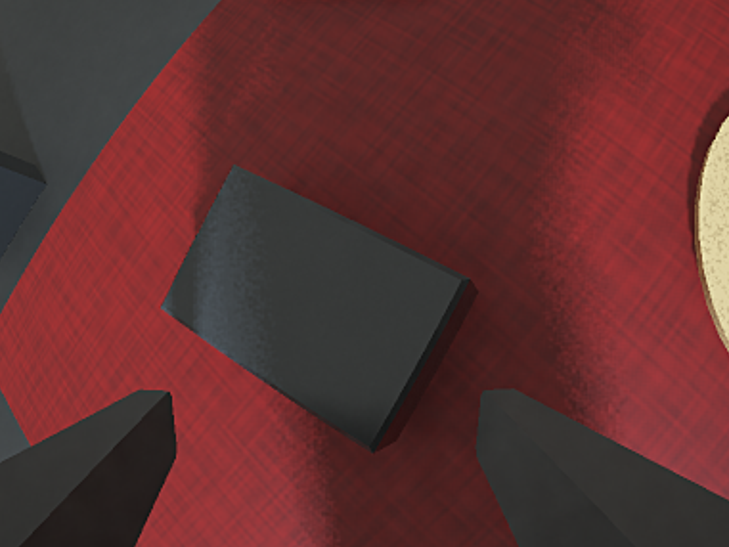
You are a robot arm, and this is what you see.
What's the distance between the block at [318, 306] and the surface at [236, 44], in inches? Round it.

4 inches

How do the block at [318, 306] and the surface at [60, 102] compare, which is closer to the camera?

The block at [318, 306]

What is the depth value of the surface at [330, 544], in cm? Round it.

12 centimetres

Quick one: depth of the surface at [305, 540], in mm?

126 millimetres

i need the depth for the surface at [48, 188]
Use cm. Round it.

144 centimetres

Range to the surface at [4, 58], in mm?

1707 millimetres

